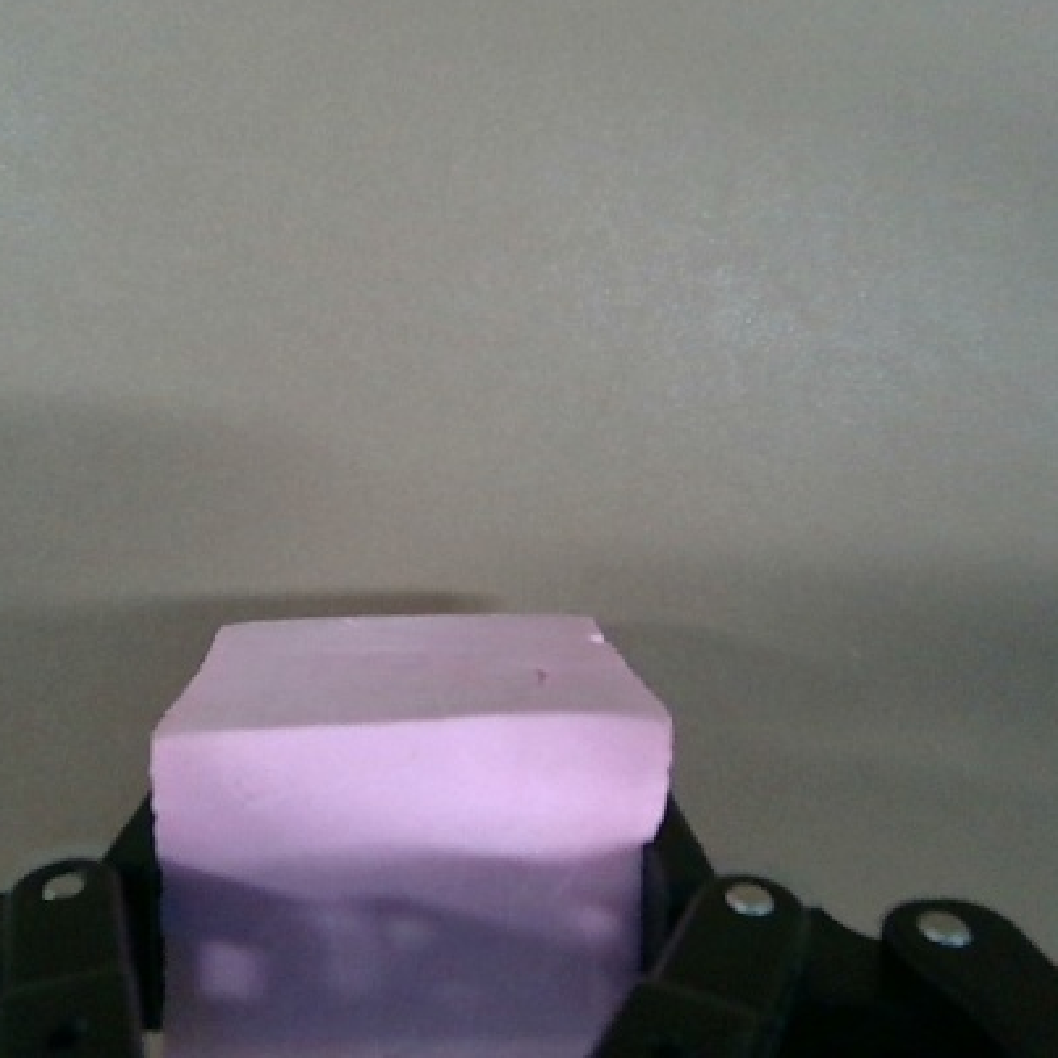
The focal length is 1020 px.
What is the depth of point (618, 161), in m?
0.212
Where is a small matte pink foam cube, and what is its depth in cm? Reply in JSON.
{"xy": [408, 807], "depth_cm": 11.9}
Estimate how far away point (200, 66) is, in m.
0.202
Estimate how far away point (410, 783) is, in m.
0.119
